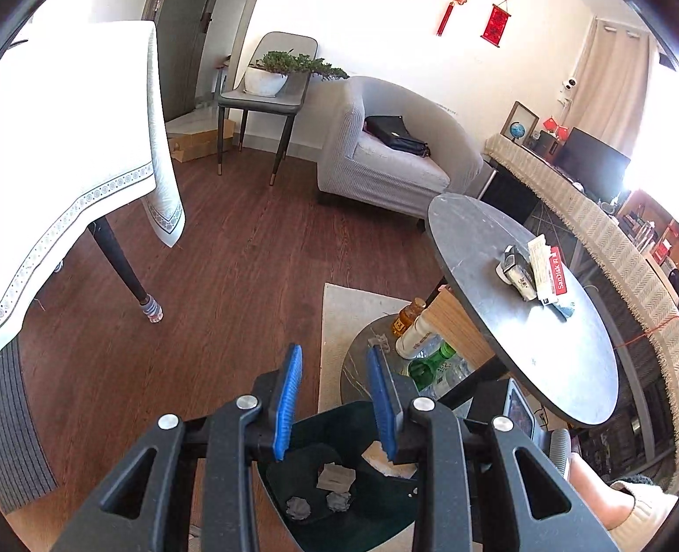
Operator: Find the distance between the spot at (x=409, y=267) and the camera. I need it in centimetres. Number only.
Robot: 115.1
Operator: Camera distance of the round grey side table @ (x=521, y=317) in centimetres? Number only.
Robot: 25.8
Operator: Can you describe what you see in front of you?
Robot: My gripper with blue fingertips is above a dark bin holding some crumpled scraps, in a living room with a wooden floor, a grey armchair, a potted plant on a chair, a grey table and a desk with a monitor.
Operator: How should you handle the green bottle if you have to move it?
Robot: Grip it gently and keep it upright.
